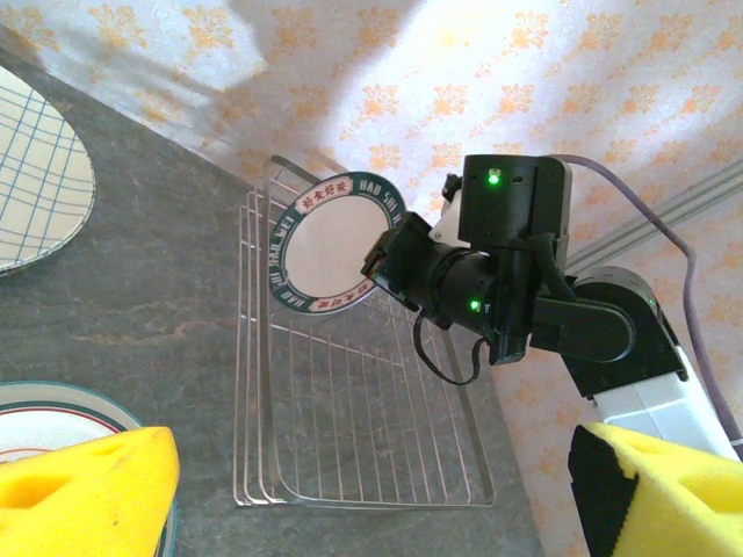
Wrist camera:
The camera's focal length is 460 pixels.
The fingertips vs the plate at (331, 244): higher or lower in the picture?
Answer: lower
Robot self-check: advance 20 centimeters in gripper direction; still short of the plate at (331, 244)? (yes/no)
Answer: yes
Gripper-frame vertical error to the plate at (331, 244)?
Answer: down by 11.0 centimeters
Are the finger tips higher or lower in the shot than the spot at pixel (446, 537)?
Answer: higher
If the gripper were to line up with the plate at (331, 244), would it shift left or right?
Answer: left
